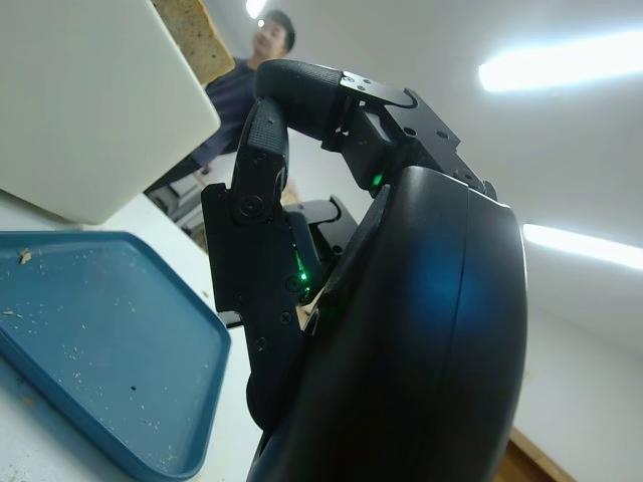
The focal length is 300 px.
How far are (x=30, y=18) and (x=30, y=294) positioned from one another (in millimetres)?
149

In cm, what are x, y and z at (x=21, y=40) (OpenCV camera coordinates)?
(-15.6, -10.5, 15.5)

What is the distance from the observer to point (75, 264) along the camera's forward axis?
0.748ft

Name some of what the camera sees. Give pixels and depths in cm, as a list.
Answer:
- toaster (80, 99): 19.8 cm

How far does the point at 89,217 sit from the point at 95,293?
3.43 inches

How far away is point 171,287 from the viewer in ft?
1.116

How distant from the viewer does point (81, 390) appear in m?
0.156

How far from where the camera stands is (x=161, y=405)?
197 mm

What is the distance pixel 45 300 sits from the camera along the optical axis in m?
0.178

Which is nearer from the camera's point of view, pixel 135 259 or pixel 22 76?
pixel 22 76

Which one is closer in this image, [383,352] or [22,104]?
[383,352]

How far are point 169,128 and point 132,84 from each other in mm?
49

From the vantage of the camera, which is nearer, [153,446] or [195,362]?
[153,446]

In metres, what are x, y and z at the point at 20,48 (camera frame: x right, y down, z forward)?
(-0.158, -0.102, 0.157)

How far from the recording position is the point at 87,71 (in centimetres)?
18.9

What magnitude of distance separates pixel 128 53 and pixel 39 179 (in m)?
0.111

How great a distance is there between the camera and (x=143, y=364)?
21.1 cm

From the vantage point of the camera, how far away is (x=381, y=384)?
0.173 feet
